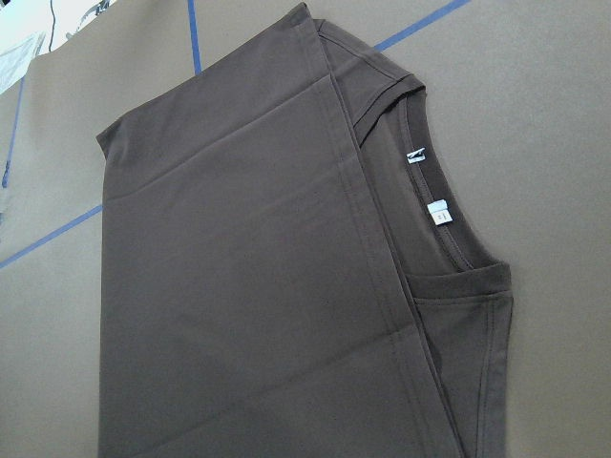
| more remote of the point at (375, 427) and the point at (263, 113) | The point at (263, 113) |
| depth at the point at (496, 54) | 13.8 in |
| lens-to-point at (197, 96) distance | 20.7 in |
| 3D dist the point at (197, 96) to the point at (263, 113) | 4.5 in |
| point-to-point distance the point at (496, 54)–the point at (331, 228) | 7.5 in |
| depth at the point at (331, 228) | 14.5 in |
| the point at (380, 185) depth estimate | 14.1 in |
